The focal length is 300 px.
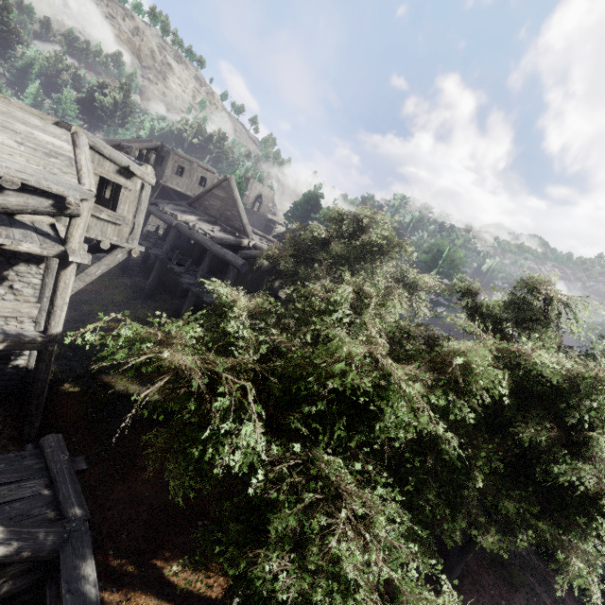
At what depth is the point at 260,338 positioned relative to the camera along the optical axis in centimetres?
575

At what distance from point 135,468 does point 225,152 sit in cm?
8345

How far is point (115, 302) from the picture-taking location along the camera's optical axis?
17.6m

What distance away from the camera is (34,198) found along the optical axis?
24.0 feet

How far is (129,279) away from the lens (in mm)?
21688

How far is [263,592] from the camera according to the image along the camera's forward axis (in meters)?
4.02

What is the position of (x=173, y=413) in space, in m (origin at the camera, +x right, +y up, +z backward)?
(-5.08, -4.37, -11.90)

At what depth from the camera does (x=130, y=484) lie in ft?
29.7

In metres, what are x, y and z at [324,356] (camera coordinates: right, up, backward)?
(0.25, -0.60, -3.37)

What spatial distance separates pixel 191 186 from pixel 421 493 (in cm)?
3081

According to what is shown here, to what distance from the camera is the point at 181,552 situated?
7688 mm

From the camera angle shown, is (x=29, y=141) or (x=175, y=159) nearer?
(x=29, y=141)

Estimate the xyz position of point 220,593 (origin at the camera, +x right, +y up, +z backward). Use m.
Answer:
(-1.91, -6.79, -7.07)

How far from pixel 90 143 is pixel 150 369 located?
9.82 metres

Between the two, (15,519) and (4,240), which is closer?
(15,519)

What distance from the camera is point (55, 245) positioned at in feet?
26.6

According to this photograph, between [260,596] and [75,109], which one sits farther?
[75,109]

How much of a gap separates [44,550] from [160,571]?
4.13 meters

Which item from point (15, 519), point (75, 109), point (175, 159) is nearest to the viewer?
point (15, 519)

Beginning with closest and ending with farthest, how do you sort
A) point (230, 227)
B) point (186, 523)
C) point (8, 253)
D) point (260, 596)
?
point (260, 596) < point (186, 523) < point (8, 253) < point (230, 227)

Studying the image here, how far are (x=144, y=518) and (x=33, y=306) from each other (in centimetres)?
758

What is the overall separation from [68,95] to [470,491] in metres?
88.2

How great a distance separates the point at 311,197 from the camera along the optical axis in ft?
149
